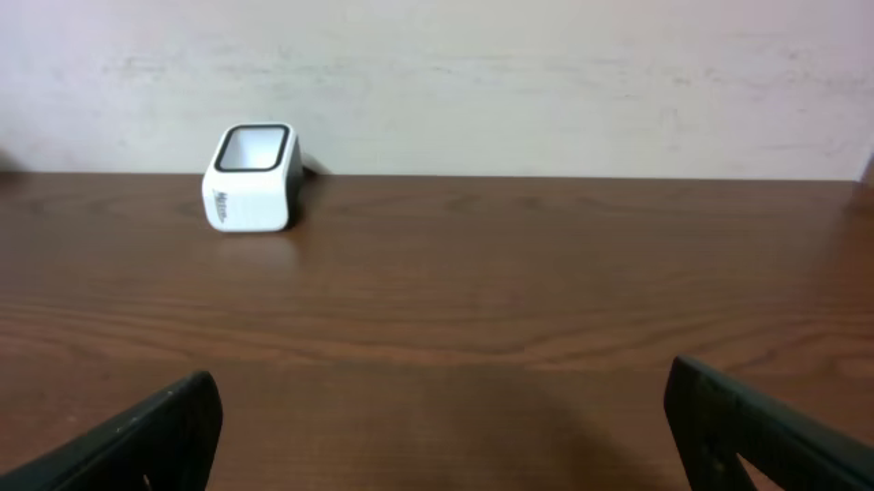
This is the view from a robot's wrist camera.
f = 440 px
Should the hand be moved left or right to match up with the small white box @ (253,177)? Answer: The answer is left.
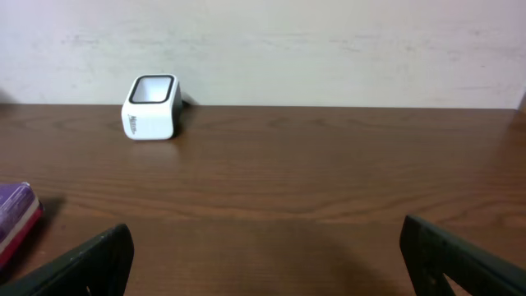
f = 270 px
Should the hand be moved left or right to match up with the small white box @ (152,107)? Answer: The answer is left.
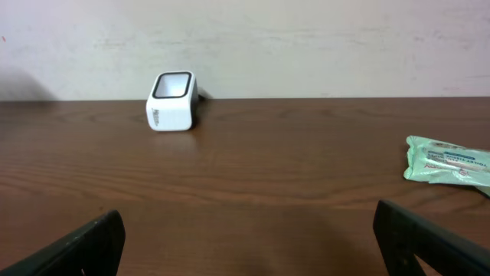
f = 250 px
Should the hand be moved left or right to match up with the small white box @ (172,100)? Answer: The answer is left.
